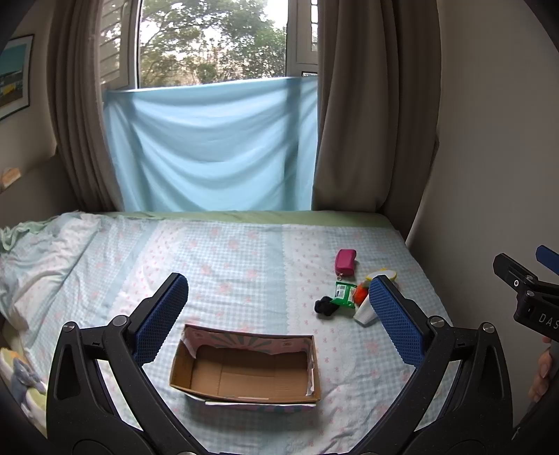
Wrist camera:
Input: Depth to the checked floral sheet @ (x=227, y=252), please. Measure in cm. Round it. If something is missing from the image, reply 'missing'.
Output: 80 centimeters
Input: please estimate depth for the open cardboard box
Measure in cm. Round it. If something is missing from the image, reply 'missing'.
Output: 43 centimeters
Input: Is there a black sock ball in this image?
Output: yes
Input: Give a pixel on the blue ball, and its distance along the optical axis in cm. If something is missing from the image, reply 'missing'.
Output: missing
